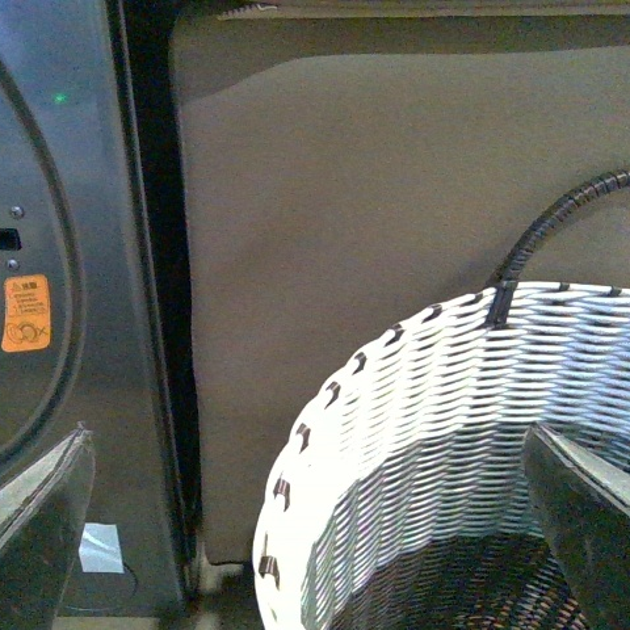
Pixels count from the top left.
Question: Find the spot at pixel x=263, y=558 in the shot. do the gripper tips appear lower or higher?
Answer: higher

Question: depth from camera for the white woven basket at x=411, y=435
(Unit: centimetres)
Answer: 36.1cm

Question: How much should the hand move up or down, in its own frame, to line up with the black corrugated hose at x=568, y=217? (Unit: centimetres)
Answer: 3.9cm down

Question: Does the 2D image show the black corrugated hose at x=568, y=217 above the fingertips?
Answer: yes

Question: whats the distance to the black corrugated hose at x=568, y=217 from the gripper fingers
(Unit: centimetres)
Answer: 31.4cm

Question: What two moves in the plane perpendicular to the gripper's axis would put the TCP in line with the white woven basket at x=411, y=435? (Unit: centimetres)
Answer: 10.0cm to the right, 17.9cm down

